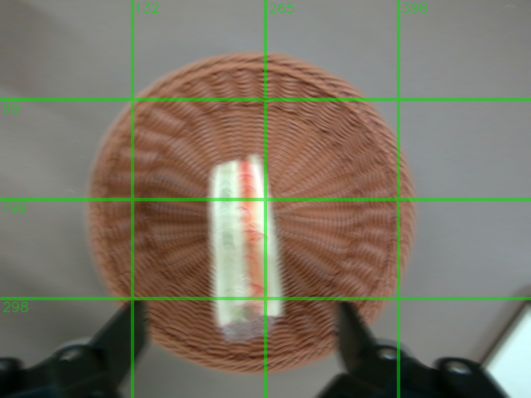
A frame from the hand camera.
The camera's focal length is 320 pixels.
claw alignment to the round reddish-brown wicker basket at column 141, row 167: 109 mm to the left, then 62 mm up.
